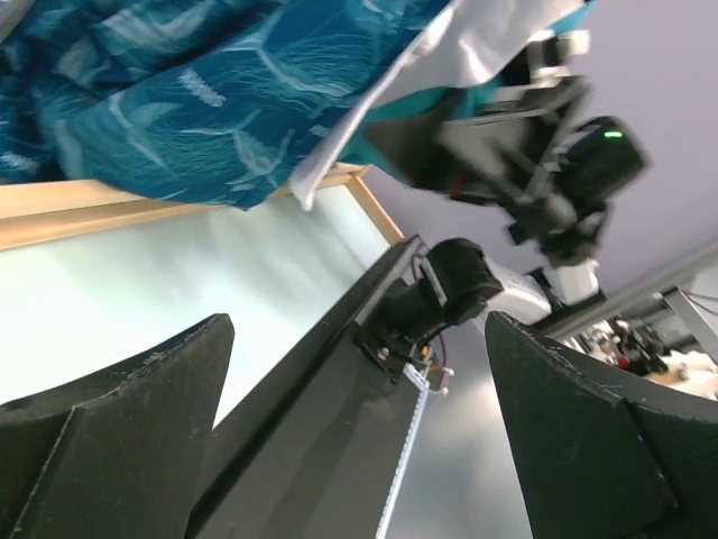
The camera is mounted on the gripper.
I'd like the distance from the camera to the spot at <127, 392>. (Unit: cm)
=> ~8.3 cm
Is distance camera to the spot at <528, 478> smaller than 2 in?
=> nope
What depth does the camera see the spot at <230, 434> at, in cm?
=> ~29.8 cm
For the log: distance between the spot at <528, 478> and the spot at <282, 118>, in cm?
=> ~23.3 cm
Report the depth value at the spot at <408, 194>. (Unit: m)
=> ~0.819 m
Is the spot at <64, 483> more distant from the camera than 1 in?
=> yep
